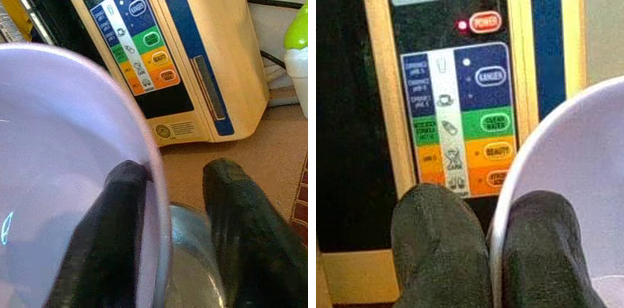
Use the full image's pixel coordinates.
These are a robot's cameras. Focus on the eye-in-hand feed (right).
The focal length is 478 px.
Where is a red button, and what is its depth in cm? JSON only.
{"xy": [485, 21], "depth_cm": 29.4}
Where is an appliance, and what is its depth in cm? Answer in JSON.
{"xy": [474, 79], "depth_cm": 30.5}
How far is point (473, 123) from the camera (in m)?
0.31
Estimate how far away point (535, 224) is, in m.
0.09
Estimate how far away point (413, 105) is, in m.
0.31
